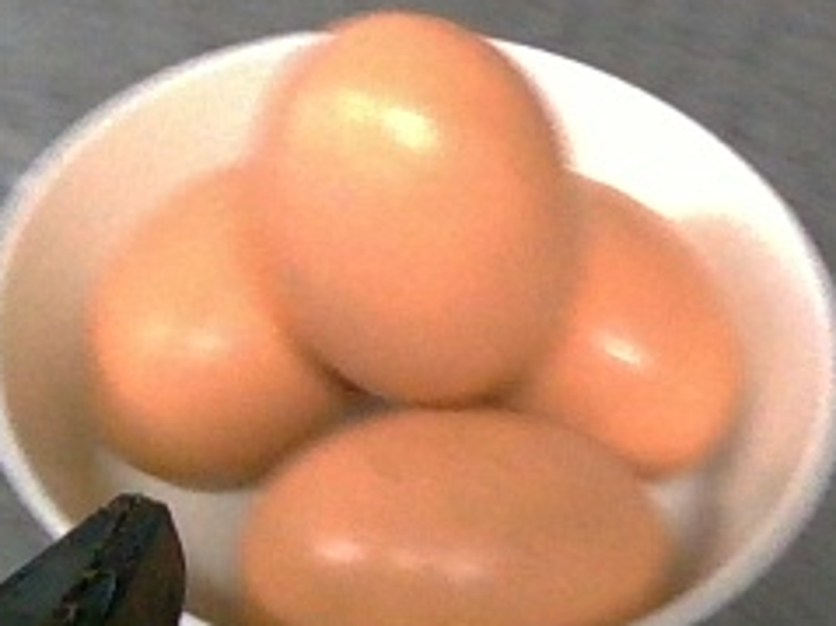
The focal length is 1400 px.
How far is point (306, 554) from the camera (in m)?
0.17
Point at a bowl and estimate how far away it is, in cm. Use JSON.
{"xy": [180, 124], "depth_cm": 21.2}
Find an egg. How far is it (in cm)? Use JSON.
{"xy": [421, 536], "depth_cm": 16.8}
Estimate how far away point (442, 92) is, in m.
0.17
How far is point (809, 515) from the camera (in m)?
0.23
